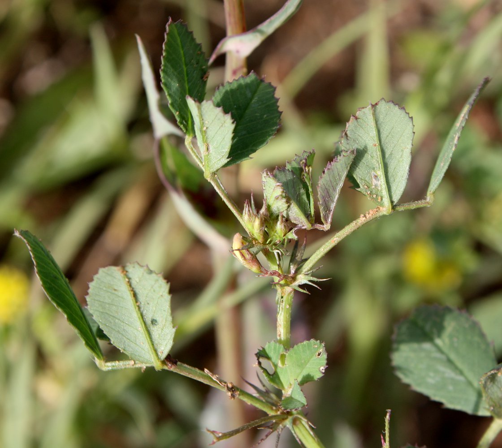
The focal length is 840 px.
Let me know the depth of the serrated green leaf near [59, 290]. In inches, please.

About 5 inches from the camera.

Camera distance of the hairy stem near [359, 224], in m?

I'd say 0.11 meters.

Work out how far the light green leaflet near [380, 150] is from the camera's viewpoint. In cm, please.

Maybe 12 centimeters.

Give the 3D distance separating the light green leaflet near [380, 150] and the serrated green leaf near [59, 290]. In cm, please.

5 centimeters or so.

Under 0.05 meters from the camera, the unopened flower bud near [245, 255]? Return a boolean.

false

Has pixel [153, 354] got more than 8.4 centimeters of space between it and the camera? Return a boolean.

true

